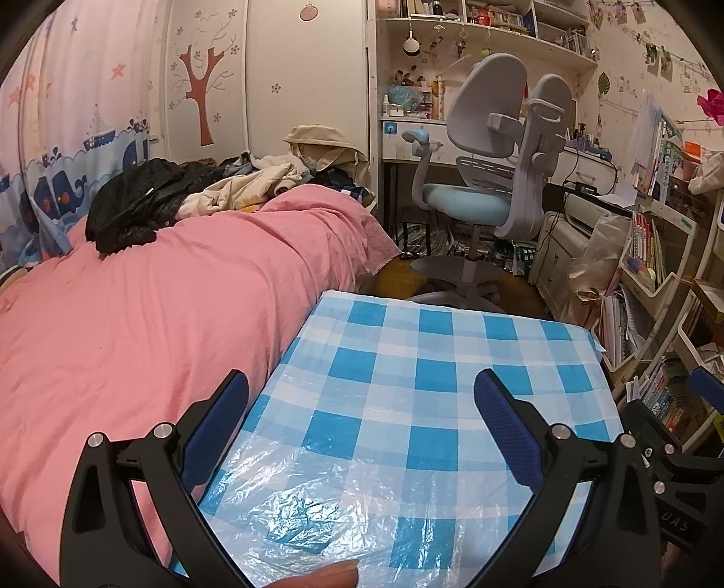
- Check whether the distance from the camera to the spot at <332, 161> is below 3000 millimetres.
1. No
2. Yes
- 2. Yes
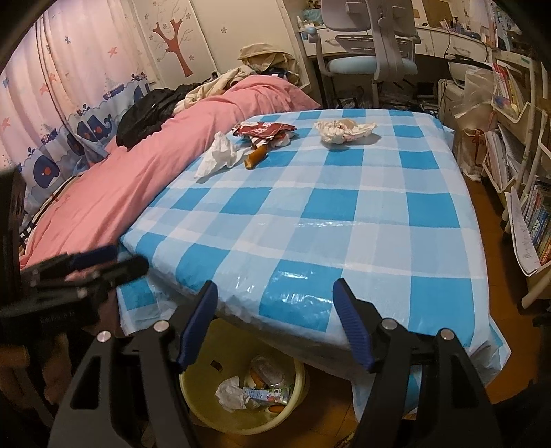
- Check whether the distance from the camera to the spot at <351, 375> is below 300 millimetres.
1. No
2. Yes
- 2. Yes
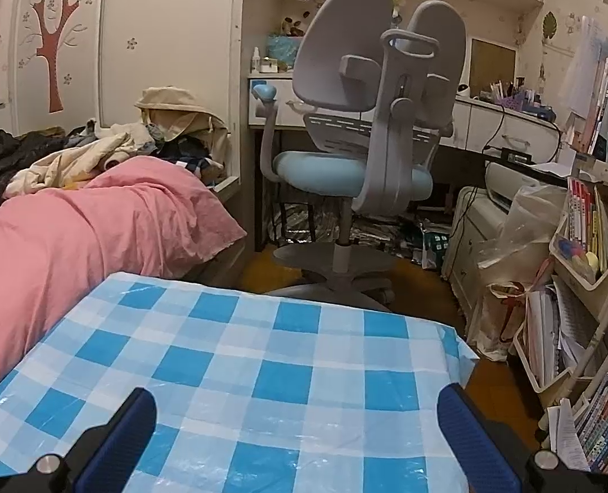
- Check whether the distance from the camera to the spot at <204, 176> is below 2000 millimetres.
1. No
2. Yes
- 2. Yes
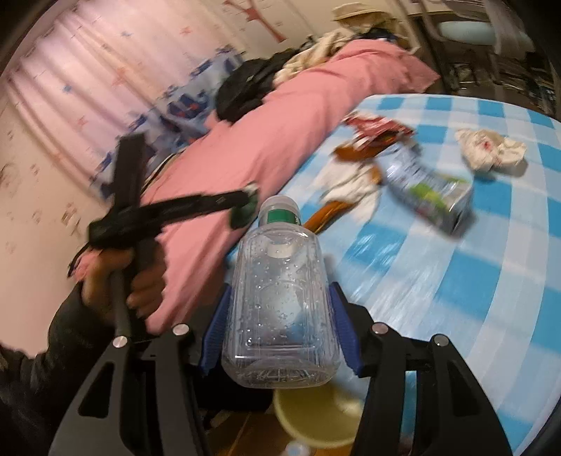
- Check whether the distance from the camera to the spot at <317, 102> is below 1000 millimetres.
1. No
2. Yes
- 2. Yes
